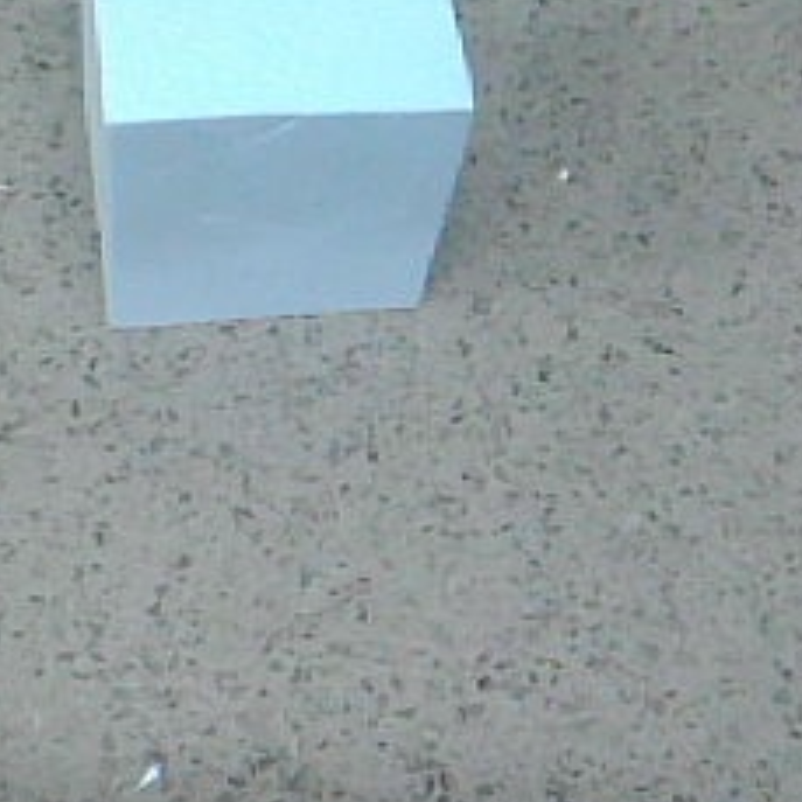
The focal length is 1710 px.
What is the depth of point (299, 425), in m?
0.313
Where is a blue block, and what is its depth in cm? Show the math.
Pixel: (278, 78)
Opposite edges: (87, 92), (469, 76)
Span in pixels = sqrt((469 - 87)^2 + (92 - 76)^2) = 382 px
Physical span: about 6.2 cm
Depth = focal length * physical span / span in pixels = 1710 * 6.2 / 382 = 27.8 cm
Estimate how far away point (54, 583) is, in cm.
29.3
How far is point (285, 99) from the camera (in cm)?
27.3
